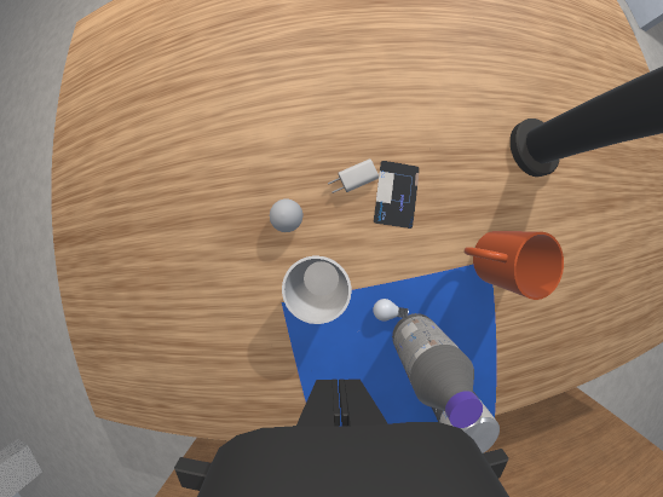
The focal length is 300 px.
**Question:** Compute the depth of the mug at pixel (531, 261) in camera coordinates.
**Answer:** about 34.6 centimetres

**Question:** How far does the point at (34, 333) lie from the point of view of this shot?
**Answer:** about 108.7 centimetres

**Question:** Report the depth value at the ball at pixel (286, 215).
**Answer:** about 35.7 centimetres

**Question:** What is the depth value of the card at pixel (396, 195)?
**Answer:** about 39.2 centimetres

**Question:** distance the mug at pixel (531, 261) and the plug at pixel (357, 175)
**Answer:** about 26.4 centimetres

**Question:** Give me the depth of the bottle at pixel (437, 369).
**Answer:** about 24.9 centimetres

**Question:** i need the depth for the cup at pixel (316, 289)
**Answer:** about 39.8 centimetres

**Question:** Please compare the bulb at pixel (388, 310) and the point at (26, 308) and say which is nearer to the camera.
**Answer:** the bulb at pixel (388, 310)

